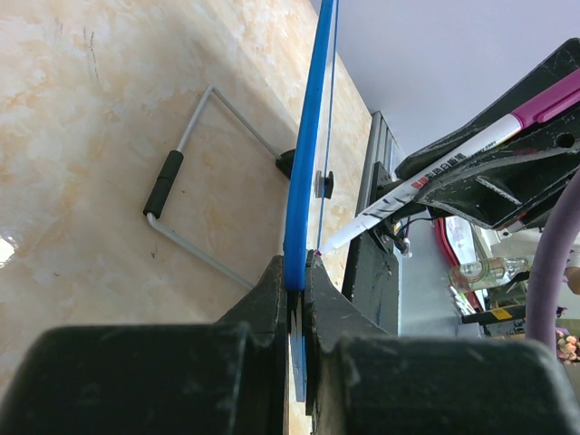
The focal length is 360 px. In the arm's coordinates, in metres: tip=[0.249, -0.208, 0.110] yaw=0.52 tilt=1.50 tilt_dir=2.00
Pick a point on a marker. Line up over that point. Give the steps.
Marker: at (563, 94)
Spot straight below the gripper: (158, 312)
Gap right in the picture ≈ 0.063 m
Gap up in the picture ≈ 0.080 m
Picture right, in the arm's axes = (cos(yaw), sin(yaw)) = (cos(0.52), sin(0.52)) = (0.868, 0.497)
Picture up, in the arm's axes = (-sin(yaw), cos(yaw)) = (-0.497, 0.868)
Move = gap right × picture right + gap up × picture up = 0.063 × (0.868, 0.497) + 0.080 × (-0.497, 0.868) = (0.015, 0.101) m
Target = tip + move = (0.249, -0.208) + (0.015, 0.101) = (0.264, -0.107) m
Distance to move = √(0.015² + 0.101²) = 0.102 m
Already lined up (within 0.02 m)? 0.102 ≥ 0.02, so no
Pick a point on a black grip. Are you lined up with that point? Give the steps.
Black grip: at (172, 165)
Spot straight below the gripper: (158, 312)
Gap right in the picture ≈ -0.017 m (measured parallel to the ground, though from here the point appears right of the landing spot)
Gap up in the picture ≈ 0.096 m
Picture right, in the arm's axes = (cos(yaw), sin(yaw)) = (cos(0.52), sin(0.52)) = (0.868, 0.497)
Picture up, in the arm's axes = (-sin(yaw), cos(yaw)) = (-0.497, 0.868)
Move = gap right × picture right + gap up × picture up = -0.017 × (0.868, 0.497) + 0.096 × (-0.497, 0.868) = (-0.062, 0.075) m
Target = tip + move = (0.249, -0.208) + (-0.062, 0.075) = (0.187, -0.133) m
Distance to move = √((-0.062)² + 0.075²) = 0.097 m
Lined up (within 0.02 m)? 0.097 ≥ 0.02, so no
